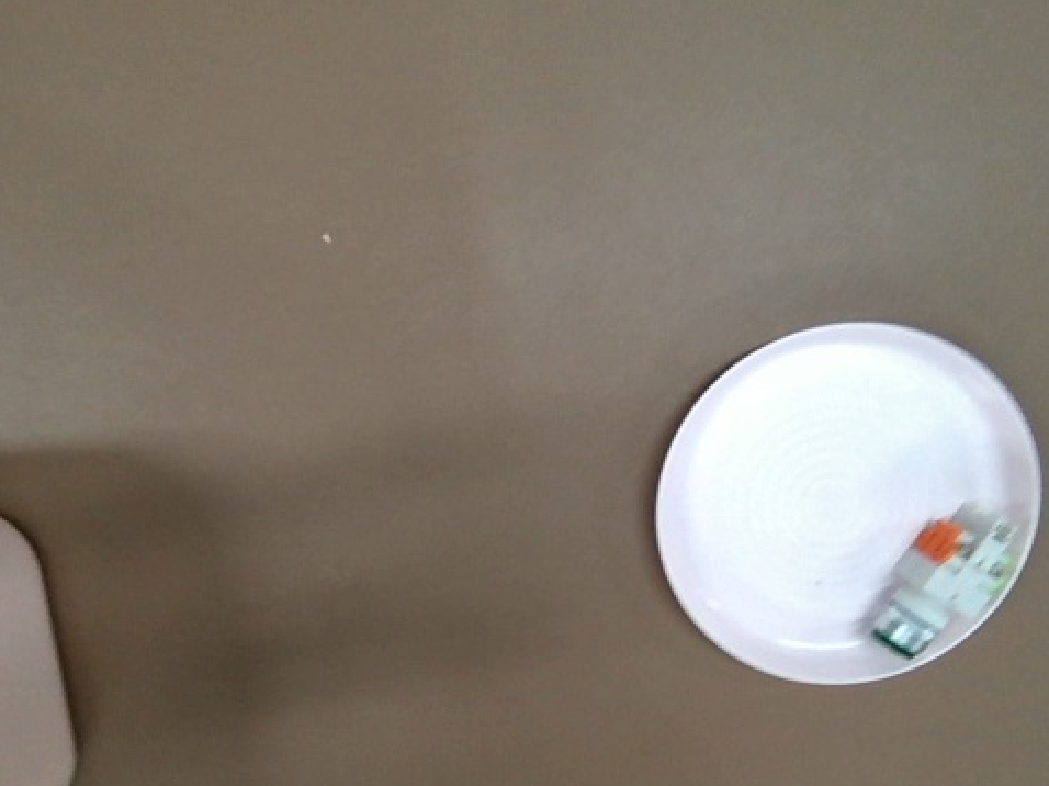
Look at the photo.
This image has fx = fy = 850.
- is the round white plate at pixel [848, 438] thinner than 8 cm across
(Y/N)
- N.
- Tell me the distance from the viewpoint to the round white plate at pixel [848, 438]. Tell me briefly.
- 42.9 cm or so.
